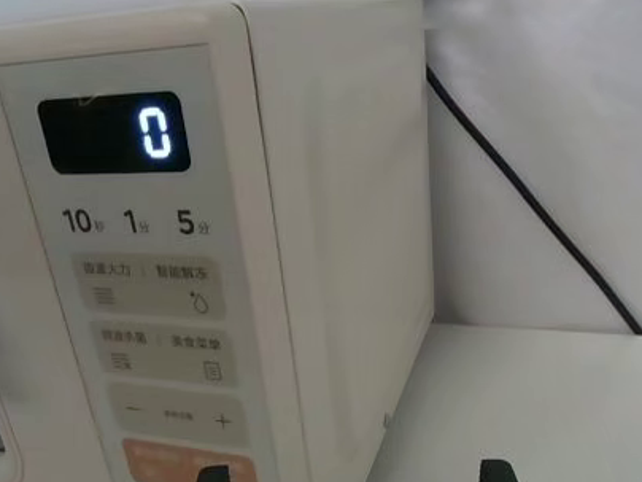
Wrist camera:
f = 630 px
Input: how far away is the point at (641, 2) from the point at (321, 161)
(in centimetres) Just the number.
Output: 26.0
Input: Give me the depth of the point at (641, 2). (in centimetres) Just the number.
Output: 38.1
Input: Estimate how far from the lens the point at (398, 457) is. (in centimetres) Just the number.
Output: 36.6
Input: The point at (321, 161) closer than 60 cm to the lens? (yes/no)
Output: yes
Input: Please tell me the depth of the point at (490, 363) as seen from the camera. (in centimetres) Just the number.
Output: 45.4
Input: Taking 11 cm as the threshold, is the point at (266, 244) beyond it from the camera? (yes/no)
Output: yes
